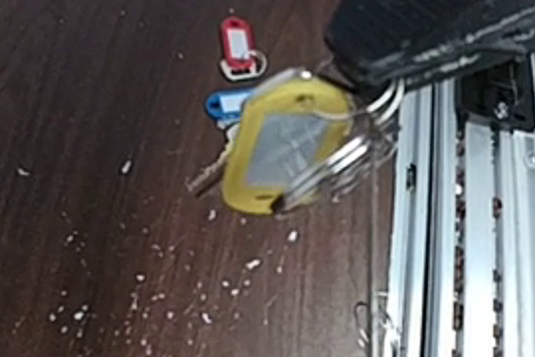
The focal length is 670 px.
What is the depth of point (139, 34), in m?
0.479
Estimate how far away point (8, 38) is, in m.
0.443
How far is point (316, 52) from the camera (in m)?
0.516
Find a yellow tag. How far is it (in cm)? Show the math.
Location: (298, 118)
Edge pixels: (222, 190), (333, 85)
Apparent size = sqrt((333 - 222)**2 + (190 - 85)**2) = 153 px
True size ~ 3.0 cm
Depth = focal length * true size / apparent size = 670 * 3.0 / 153 = 13.1 cm
